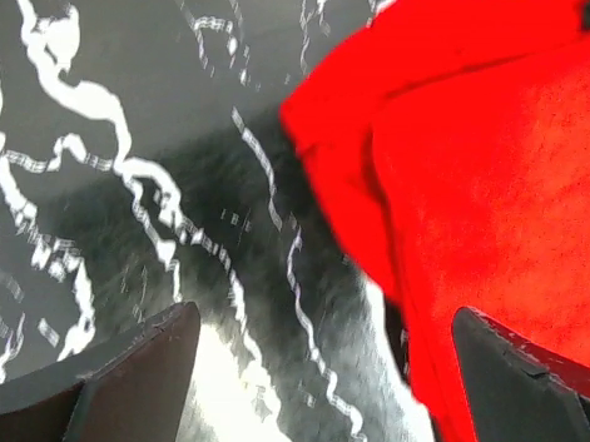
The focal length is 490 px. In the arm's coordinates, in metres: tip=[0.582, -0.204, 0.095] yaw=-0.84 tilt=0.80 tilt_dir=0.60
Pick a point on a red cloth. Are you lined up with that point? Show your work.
Red cloth: pixel (521, 165)
Going straight down, the gripper lands at: (306, 288)
Offset right in the image ~ 0.083 m
Offset up in the image ~ 0.053 m
Image right, in the arm's axes = (cos(yaw), sin(yaw)) = (cos(-0.84), sin(-0.84)) = (0.667, -0.745)
Image up, in the arm's axes = (-sin(yaw), cos(yaw)) = (0.745, 0.667)
Move = offset right * image right + offset up * image up = 0.083 * (0.667, -0.745) + 0.053 * (0.745, 0.667) = (0.095, -0.026) m
New position = tip + move = (0.582, -0.204) + (0.095, -0.026) = (0.677, -0.230) m
Distance to move = sqrt(0.095**2 + (-0.026)**2) = 0.098 m
Lined up (within 0.02 m)? 0.098 >= 0.02, so no
